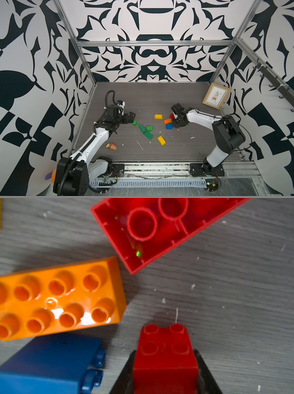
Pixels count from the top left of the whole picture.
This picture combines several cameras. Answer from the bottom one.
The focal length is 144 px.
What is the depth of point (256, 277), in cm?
9.1
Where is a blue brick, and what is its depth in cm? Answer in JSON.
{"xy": [46, 368], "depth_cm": 7.4}
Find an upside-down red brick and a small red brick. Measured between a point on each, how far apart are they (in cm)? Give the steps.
Upside-down red brick: pixel (172, 210), depth ~ 7.4 cm
Small red brick: pixel (165, 363), depth ~ 6.9 cm
Offset in the image plane ~ 7.1 cm
Depth offset = 7.4 - 6.9 = 0.5 cm
Total distance = sqrt(offset in the image plane**2 + depth offset**2) = sqrt(7.1**2 + 0.5**2) = 7.1 cm
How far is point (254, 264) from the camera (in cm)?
8.9
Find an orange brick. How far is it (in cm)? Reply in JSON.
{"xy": [50, 298], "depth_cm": 7.1}
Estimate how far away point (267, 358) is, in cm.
10.6
